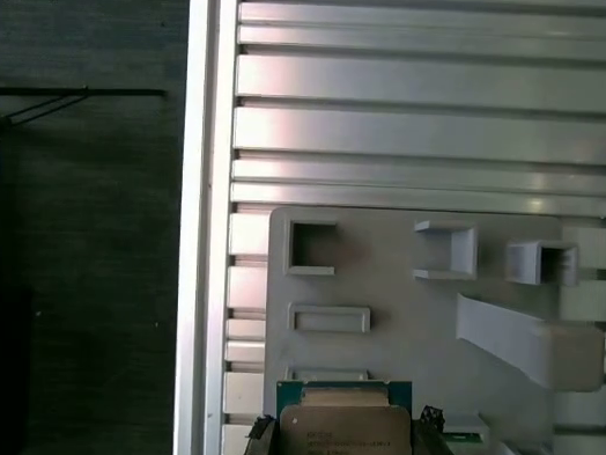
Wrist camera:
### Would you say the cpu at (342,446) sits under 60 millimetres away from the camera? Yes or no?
no

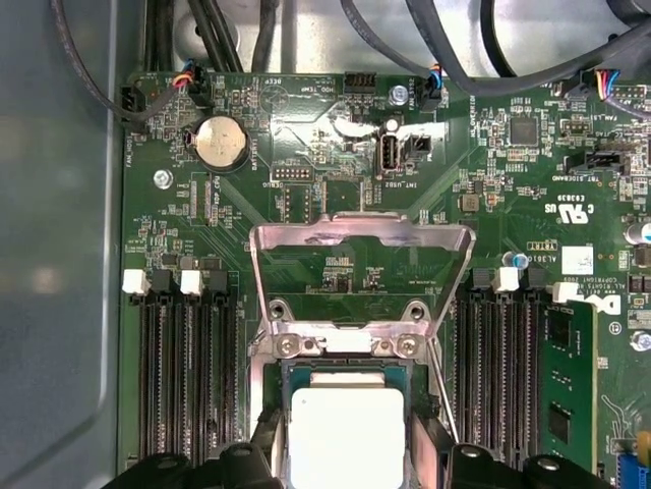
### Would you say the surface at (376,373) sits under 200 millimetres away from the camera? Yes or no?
yes

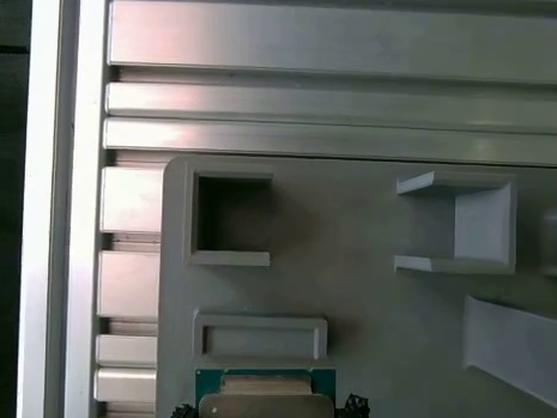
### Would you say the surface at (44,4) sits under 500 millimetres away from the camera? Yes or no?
yes

